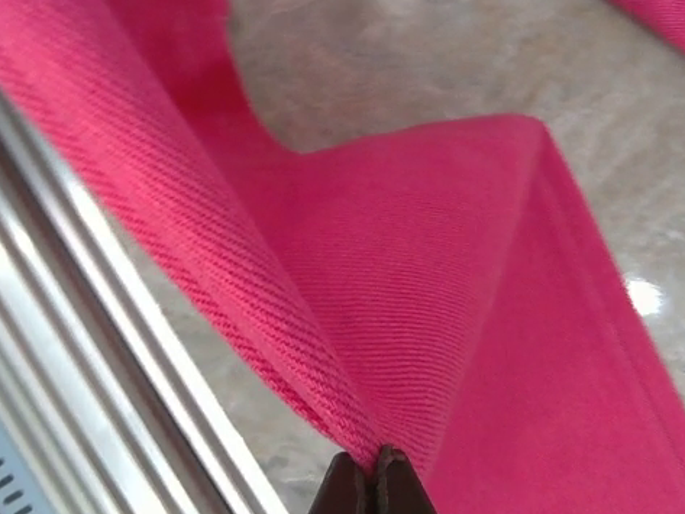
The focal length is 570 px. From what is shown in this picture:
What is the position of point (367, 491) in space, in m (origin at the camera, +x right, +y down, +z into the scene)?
(0.004, 0.034, 0.082)

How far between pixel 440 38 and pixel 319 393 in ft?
0.695

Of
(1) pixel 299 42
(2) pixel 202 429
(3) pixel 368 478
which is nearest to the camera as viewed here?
(3) pixel 368 478

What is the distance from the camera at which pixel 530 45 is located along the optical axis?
0.249 metres

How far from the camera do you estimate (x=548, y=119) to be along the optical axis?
0.250m

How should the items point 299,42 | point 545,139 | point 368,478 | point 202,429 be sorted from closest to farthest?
point 368,478, point 545,139, point 299,42, point 202,429

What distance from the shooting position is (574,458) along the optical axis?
25.3 cm

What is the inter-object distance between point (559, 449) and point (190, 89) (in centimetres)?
24.1

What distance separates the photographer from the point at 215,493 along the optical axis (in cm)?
31.4

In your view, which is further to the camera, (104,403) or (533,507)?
(104,403)

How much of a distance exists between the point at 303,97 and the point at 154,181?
191 millimetres

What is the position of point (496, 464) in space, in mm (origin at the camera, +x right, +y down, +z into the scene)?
(71, 96, 258)

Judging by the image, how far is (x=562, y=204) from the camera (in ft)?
0.820

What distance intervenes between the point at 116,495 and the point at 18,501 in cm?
7.3

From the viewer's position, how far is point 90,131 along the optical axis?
0.332 feet

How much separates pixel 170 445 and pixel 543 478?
0.657 ft

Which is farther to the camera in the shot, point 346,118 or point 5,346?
point 5,346

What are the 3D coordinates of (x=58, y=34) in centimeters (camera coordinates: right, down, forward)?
(-5.1, -4.0, 10.4)

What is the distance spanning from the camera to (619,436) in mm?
248

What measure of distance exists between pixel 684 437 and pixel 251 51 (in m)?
0.270

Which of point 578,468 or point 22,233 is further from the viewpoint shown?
point 22,233

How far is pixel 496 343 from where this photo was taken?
252 millimetres

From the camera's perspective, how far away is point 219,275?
0.097 meters
